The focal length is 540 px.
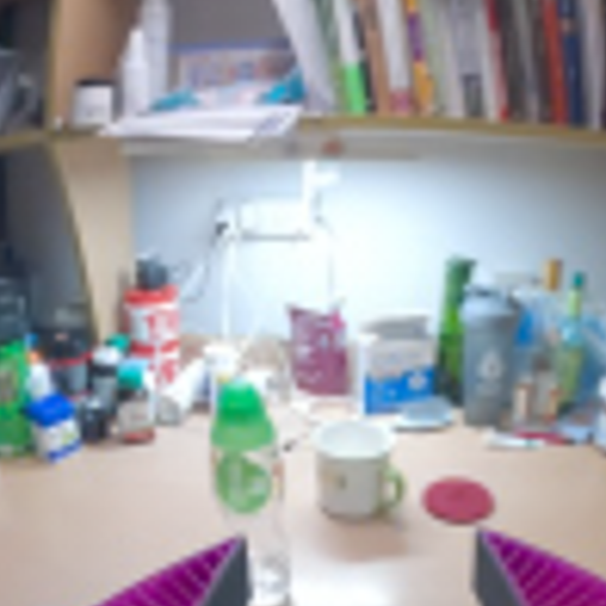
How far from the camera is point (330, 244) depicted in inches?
41.94

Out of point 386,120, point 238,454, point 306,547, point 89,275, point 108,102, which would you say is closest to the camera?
point 238,454

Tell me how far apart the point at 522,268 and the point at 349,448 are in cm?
58.7

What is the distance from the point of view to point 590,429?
754mm

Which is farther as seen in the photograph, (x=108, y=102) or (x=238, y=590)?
(x=108, y=102)

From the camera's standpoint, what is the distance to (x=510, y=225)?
1005 mm

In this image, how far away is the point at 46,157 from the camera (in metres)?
1.09

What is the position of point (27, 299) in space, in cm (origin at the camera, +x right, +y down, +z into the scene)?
(-50.5, -1.1, 89.8)

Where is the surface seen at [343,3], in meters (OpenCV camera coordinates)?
(0.044, -0.406, 0.650)

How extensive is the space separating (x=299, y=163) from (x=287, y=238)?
0.15 meters

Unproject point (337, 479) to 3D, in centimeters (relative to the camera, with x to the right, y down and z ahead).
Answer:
(3.6, 19.8, 58.7)

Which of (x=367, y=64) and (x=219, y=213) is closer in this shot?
(x=367, y=64)

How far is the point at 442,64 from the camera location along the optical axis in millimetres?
651

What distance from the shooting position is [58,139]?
2.312 feet

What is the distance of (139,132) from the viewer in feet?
1.99

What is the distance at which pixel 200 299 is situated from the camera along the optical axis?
1.13 m

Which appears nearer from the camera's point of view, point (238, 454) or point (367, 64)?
point (238, 454)

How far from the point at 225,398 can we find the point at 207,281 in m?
0.72

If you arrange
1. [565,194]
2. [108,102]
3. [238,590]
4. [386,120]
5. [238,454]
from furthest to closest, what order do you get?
[565,194] → [108,102] → [386,120] → [238,454] → [238,590]

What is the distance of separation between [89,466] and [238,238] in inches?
21.69

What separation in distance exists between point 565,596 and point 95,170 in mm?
891

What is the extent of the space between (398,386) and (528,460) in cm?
24.5

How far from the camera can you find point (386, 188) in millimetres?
1025
